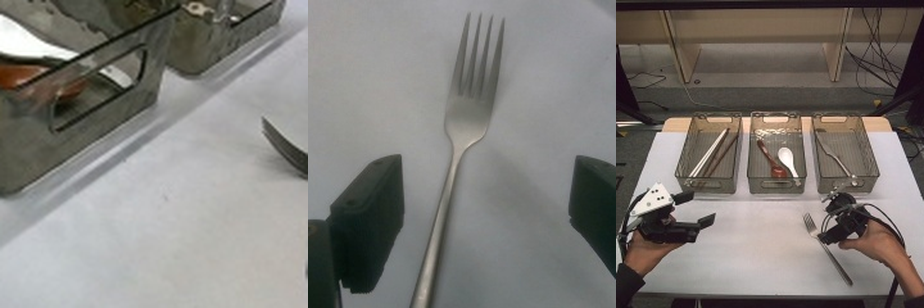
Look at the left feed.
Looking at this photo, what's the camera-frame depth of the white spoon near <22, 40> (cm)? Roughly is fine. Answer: roughly 40 cm
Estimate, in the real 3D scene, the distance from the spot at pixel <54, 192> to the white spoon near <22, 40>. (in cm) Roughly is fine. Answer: roughly 15 cm
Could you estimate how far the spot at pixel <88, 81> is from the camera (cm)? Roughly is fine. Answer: roughly 39 cm
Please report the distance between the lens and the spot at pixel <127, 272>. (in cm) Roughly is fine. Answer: roughly 27 cm
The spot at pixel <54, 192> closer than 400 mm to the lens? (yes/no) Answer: yes
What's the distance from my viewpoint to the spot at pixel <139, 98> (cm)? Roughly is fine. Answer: roughly 36 cm
